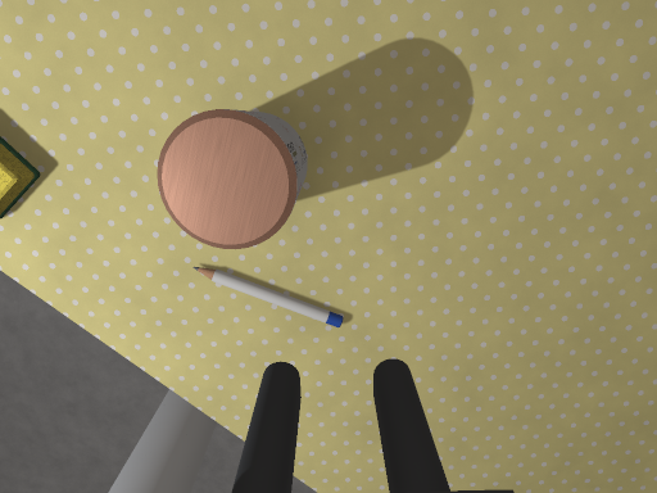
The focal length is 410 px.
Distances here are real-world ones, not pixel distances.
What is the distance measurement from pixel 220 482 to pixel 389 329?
1.356 metres

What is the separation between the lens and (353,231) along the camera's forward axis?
333 millimetres

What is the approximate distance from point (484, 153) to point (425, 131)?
4.9 centimetres

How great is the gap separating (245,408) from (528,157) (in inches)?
12.99

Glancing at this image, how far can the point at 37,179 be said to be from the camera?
32.1cm

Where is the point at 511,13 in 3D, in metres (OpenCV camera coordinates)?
(0.128, -0.163, 0.285)

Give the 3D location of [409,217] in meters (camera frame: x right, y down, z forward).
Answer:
(0.066, -0.023, 0.329)

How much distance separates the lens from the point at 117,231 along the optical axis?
1.095 ft

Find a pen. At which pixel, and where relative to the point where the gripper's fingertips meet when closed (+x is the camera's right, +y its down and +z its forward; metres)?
[272, 297], offset (-0.050, -0.006, 0.198)

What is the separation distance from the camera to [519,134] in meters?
0.309

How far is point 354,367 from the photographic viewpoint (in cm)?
37.2

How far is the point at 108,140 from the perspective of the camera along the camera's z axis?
312 mm

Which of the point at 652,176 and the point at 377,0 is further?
the point at 652,176

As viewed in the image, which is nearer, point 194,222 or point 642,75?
point 194,222

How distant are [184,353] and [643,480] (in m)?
0.471

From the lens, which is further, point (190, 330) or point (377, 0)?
point (190, 330)

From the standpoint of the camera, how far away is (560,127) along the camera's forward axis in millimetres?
308

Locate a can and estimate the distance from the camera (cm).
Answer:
[231, 176], 21.0 cm

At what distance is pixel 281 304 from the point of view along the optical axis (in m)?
0.342
